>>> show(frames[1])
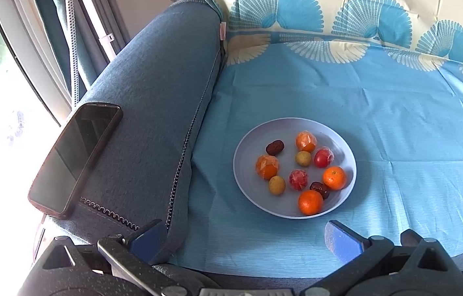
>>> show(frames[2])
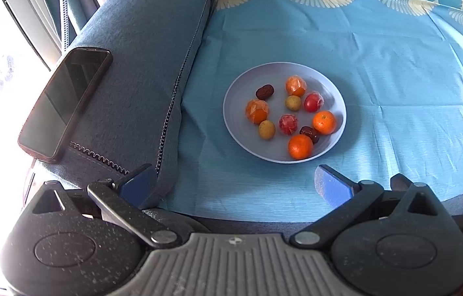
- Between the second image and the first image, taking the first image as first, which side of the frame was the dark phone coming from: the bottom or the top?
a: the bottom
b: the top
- a
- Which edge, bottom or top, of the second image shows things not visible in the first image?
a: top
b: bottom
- b
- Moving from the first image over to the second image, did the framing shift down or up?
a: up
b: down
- b
